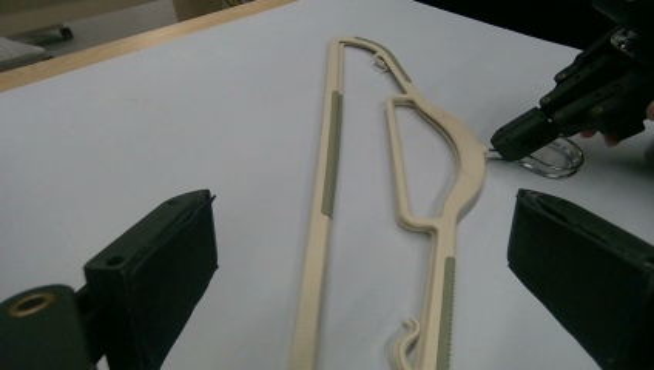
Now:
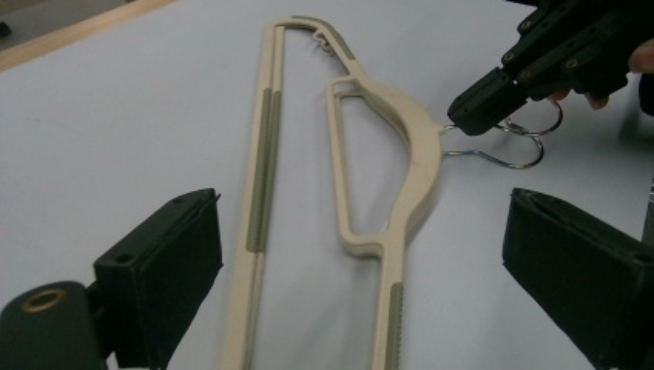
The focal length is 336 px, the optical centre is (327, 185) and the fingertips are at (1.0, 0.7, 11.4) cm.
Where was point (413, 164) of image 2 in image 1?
[462, 171]
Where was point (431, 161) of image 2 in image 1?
[477, 171]
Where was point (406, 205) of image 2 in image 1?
[457, 201]
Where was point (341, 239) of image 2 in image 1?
[401, 218]
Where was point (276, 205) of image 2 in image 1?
[343, 184]
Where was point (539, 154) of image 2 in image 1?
[573, 168]
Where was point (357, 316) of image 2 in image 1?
[414, 279]
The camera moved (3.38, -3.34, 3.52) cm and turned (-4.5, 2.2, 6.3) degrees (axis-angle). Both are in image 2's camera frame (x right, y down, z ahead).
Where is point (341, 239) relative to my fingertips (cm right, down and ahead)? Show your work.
Same point in image 1: (401, 218)
Lens distortion: small
Without the rotation = (401, 218) rotated by (4.5, -2.2, -6.3) degrees = (389, 184)
Disparity in y = 184 - 239 = -55 px
Pixels from centre = 184 - 185 = -1 px
Depth = (focal length * move down - pixels from centre * move ahead) / disparity = (336 * (-3.34) - (-1) * 3.52) / (-55) = (-1122.24 - (-3.52)) / (-55) = -1118.72 / (-55) = 20.3 cm
Right of the camera = (x - centre x) * depth / focal length = (341 - 327) * 20.3 / 336 = 0.8 cm
Down from the camera = (y - centre y) * depth / focal length = (239 - 185) * 20.3 / 336 = 3.3 cm
From the fingertips = (right, down, depth) - fingertips = (0.8, 3.3, 20.3) - (1.0, 0.7, 11.4) = (-0.2, 2.6, 8.9) cm
Between the fingers? no
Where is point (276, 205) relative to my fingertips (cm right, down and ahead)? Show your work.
Same point in image 1: (343, 184)
Lens distortion: small
Without the rotation = (343, 184) rotated by (4.5, -2.2, -6.3) degrees = (328, 157)
Disparity in x = 328 - 276 = 52 px
Pixels from centre = 328 - 327 = 1 px
Depth = (focal length * move right - pixels from centre * move ahead) / disparity = (336 * 3.38 - 1 * 3.52) / 52 = (1135.68 - 3.52) / 52 = 1132.16 / 52 = 21.8 cm
Right of the camera = (x - centre x) * depth / focal length = (276 - 327) * 21.8 / 336 = -3.3 cm
Down from the camera = (y - centre y) * depth / focal length = (205 - 185) * 21.8 / 336 = 1.3 cm
From the fingertips = (right, down, depth) - fingertips = (-3.3, 1.3, 21.8) - (1.0, 0.7, 11.4) = (-4.3, 0.6, 10.4) cm
Between the fingers? no
